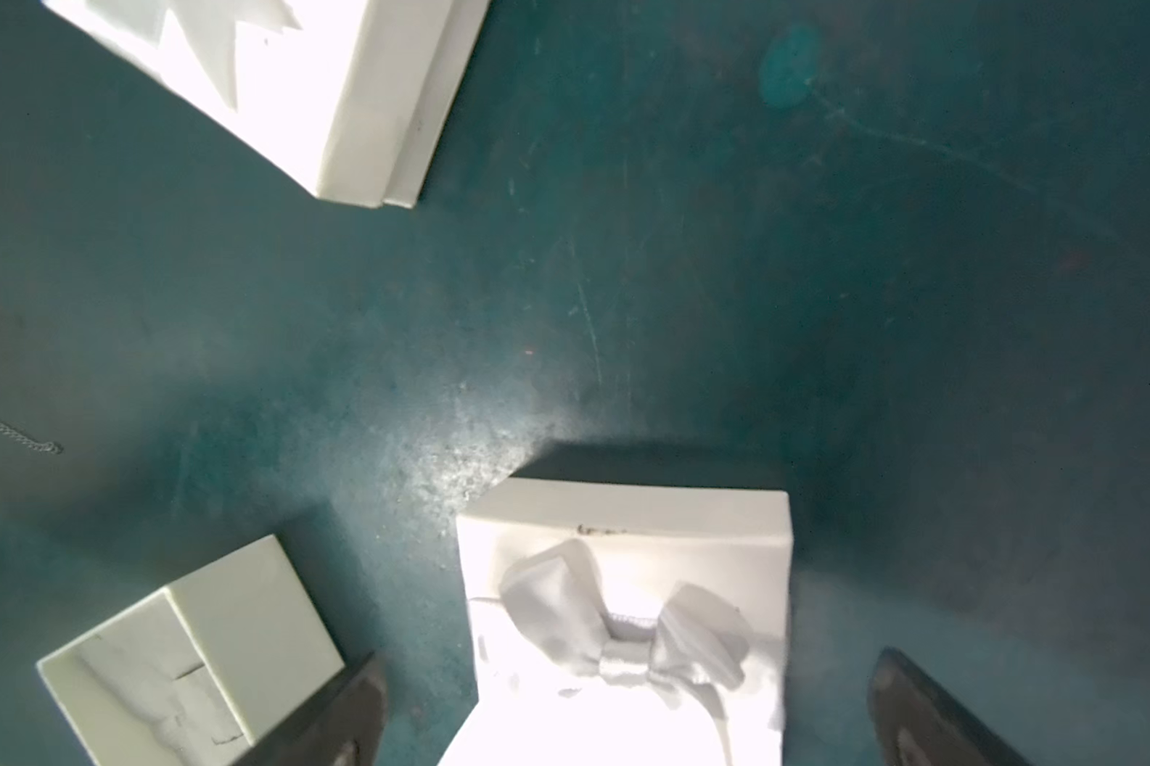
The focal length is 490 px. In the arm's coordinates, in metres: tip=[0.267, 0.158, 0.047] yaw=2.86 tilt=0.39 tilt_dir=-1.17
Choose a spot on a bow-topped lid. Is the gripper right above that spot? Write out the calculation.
Bow-topped lid: pixel (663, 748)
Going straight down, the gripper lands at: (634, 647)
Gap right in the image ~ 0.007 m
Gap up in the image ~ -0.023 m
Image right, in the arm's axes = (cos(yaw), sin(yaw)) = (cos(2.86), sin(2.86)) = (-0.961, 0.278)
Image up, in the arm's axes = (-sin(yaw), cos(yaw)) = (-0.278, -0.961)
Move = gap right * image right + gap up * image up = 0.007 * (-0.961, 0.278) + (-0.023) * (-0.278, -0.961) = (0.000, 0.024) m
Goal = tip + move = (0.267, 0.158) + (0.000, 0.024) = (0.267, 0.182) m
Distance to move = sqrt(0.000**2 + 0.024**2) = 0.024 m
Lined up (within 0.02 m)? 0.024 >= 0.02, so no
